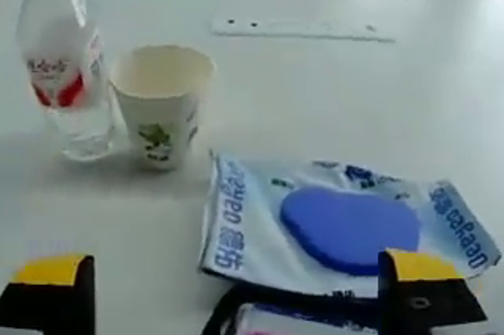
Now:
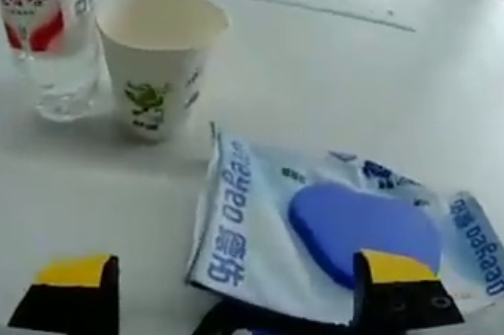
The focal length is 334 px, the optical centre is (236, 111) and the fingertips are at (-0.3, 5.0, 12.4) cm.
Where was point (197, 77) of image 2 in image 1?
[194, 115]
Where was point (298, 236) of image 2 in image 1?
[288, 230]
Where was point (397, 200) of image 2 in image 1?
[379, 196]
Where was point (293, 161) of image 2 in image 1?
[282, 172]
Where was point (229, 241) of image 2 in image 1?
[230, 237]
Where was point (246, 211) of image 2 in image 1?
[243, 214]
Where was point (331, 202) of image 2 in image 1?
[317, 202]
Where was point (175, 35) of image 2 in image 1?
[173, 83]
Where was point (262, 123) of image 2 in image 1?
[256, 144]
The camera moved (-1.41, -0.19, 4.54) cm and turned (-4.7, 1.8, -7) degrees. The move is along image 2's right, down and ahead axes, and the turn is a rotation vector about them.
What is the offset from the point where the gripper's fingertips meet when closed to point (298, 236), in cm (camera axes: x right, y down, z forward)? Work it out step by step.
Same point in image 1: (288, 230)
Lens distortion: small
Without the rotation = (288, 230) rotated by (4.7, -1.8, 7) degrees = (263, 204)
Parallax in x = 263 - 298 = -35 px
Pixels from centre = 263 - 236 = 27 px
Depth = (focal length * move right - pixels from centre * move ahead) / parallax = (334 * (-1.41) - 27 * 4.54) / (-35) = (-470.94 - 122.58) / (-35) = -593.52 / (-35) = 17.0 cm
Right of the camera ~ 3.3 cm
Down from the camera ~ 6.8 cm
From the fingertips = (right, down, depth) - fingertips = (3.3, 6.8, 17.0) - (-0.3, 5.0, 12.4) = (3.6, 1.8, 4.6) cm
Between the fingers? no
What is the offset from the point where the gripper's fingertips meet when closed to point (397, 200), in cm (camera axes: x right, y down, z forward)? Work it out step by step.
Same point in image 1: (379, 196)
Lens distortion: too large to triangulate
Estimated depth ~ 20.4 cm
Right of the camera ~ 11.0 cm
Down from the camera ~ 6.1 cm
From the fingertips = (right, down, depth) - fingertips = (11.0, 6.1, 20.4) - (-0.3, 5.0, 12.4) = (11.3, 1.1, 8.0) cm
Between the fingers? no
